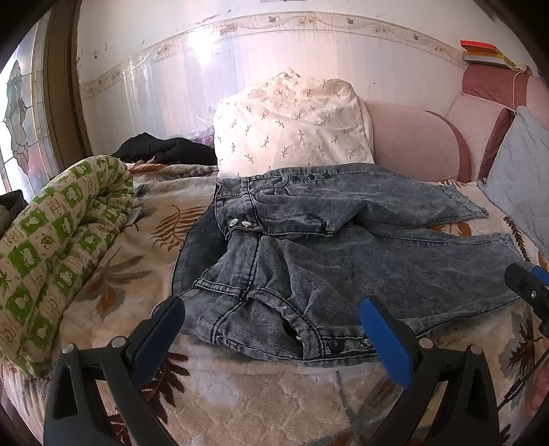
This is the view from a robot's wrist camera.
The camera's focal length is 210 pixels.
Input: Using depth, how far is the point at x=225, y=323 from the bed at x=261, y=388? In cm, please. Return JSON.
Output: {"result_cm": 6.6}
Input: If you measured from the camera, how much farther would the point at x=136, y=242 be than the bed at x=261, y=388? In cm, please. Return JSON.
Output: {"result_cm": 17.6}
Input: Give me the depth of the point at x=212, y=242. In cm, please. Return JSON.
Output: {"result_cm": 29.1}
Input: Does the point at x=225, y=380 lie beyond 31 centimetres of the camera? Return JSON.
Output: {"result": false}
